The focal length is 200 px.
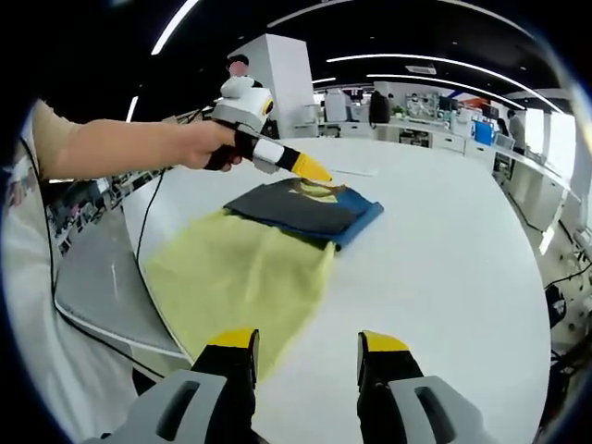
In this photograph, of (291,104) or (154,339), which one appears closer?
(154,339)

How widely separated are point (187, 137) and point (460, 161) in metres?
0.982

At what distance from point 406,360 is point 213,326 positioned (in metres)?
0.210

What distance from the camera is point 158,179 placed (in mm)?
1195

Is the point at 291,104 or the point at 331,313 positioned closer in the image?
the point at 331,313

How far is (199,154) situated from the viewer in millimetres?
208

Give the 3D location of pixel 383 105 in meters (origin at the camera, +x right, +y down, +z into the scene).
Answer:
(0.943, -1.578, 1.780)

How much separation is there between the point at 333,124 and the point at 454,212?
7.851 ft

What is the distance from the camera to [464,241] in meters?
0.249

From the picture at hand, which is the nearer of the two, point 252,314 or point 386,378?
point 386,378

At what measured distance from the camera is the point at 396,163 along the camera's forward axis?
59.4cm

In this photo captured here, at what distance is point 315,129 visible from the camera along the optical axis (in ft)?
8.752

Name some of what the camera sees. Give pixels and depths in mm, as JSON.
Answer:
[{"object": "yellow template", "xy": [240, 277], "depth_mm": 260}]

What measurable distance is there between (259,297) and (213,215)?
0.281 m

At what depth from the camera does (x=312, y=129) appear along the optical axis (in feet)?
8.726

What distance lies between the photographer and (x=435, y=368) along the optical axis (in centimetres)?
12.5

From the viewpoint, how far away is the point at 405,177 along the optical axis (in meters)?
0.482

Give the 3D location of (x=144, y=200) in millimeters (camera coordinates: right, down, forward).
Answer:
(-853, -210, 783)
